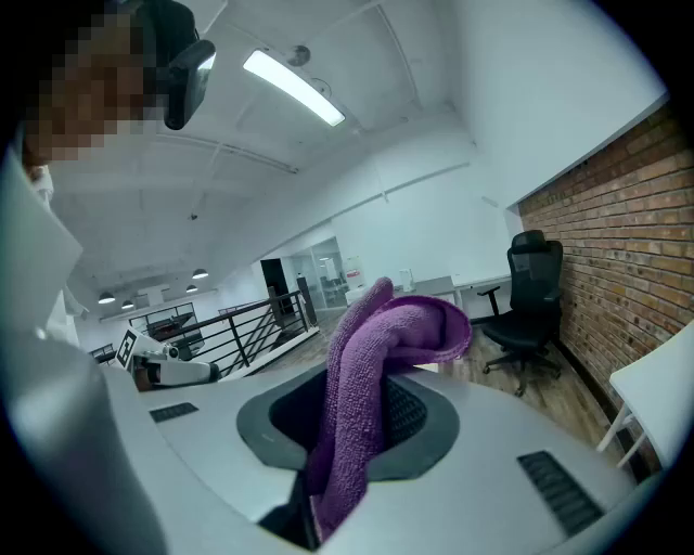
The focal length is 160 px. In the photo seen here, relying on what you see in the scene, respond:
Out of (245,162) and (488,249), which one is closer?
(488,249)

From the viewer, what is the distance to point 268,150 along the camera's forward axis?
213.1 centimetres

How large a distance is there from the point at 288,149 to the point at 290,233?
1.618m

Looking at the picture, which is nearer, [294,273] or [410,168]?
[410,168]

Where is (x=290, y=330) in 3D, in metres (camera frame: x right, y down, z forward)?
(-1.492, 1.281, 3.917)

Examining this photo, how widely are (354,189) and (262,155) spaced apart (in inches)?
66.34

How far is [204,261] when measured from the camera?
428.9cm

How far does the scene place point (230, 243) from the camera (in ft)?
14.891

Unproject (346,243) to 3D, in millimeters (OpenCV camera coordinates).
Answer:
(-47, -591, 2659)

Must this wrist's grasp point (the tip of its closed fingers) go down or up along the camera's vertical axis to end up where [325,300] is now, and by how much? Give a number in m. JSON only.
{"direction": "down", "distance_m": 0.506}

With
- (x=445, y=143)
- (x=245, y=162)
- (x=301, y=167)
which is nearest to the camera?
(x=445, y=143)

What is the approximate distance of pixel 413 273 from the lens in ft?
7.203

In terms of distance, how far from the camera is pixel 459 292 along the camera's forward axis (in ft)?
4.815

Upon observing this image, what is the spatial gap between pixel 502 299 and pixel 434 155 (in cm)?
208.7

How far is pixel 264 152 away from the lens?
214.9 cm

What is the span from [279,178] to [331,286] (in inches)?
110.06

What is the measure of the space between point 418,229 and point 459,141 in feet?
4.412

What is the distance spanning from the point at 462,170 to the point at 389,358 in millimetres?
2511

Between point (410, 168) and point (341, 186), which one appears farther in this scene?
point (341, 186)

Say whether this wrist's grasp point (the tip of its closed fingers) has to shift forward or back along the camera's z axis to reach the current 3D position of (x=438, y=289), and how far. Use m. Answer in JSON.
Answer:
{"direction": "forward", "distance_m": 1.387}

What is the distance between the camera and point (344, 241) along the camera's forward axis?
8.769 ft

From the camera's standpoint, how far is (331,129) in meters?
2.033

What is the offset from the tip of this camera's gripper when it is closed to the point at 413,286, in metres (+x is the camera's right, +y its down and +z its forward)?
(0.744, 0.032, 1.705)

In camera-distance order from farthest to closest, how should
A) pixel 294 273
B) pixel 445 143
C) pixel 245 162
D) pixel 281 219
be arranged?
pixel 294 273
pixel 281 219
pixel 245 162
pixel 445 143

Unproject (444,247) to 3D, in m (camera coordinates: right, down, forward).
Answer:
(1.221, -0.409, 1.934)

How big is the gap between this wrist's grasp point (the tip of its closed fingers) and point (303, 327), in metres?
3.609

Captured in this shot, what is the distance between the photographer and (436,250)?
1992 millimetres
